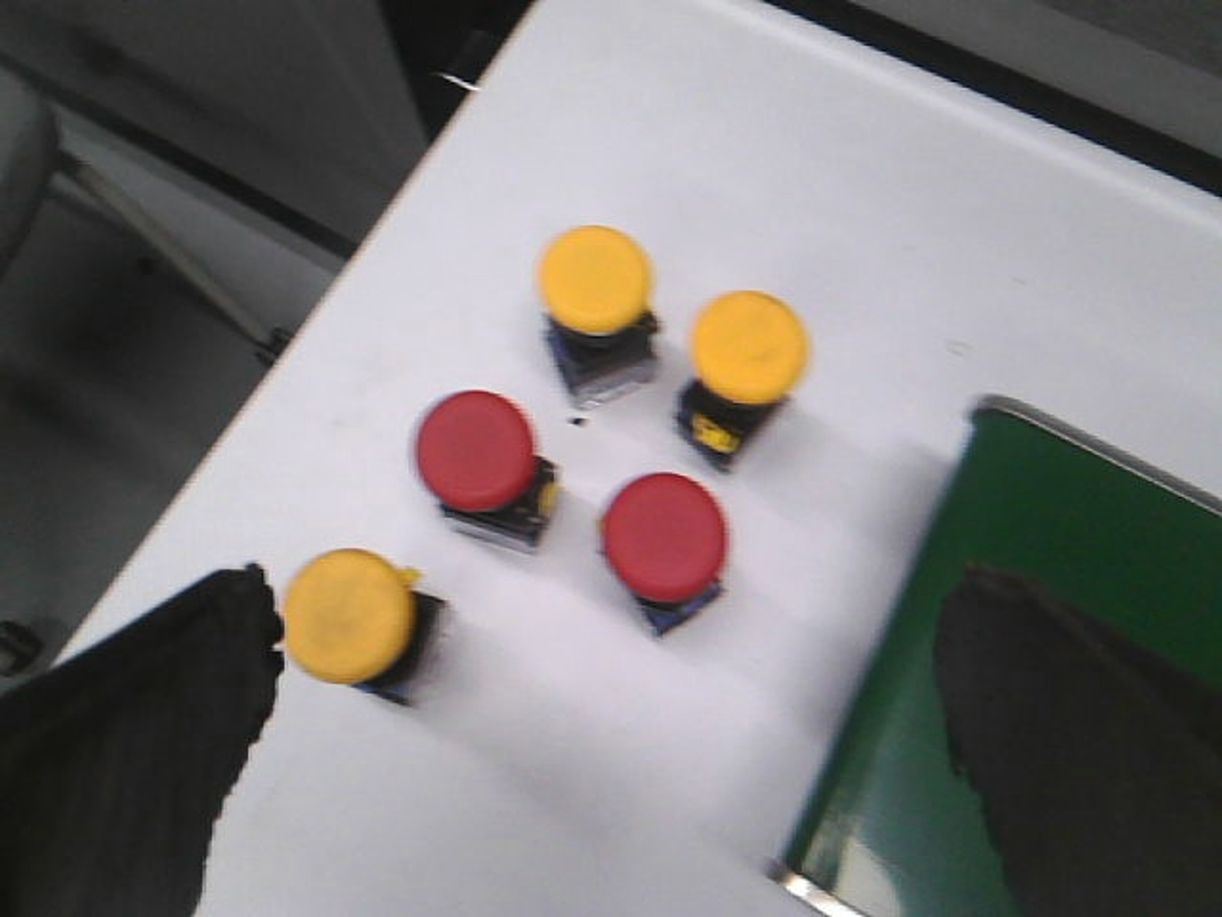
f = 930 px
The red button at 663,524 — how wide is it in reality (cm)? It's about 3.6 cm across.
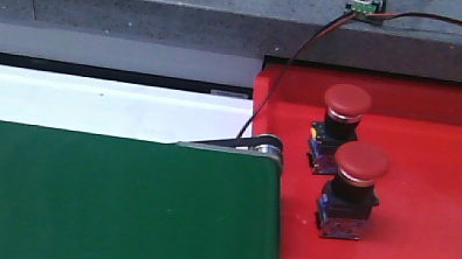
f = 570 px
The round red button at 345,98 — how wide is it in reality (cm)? It's about 3.7 cm across.
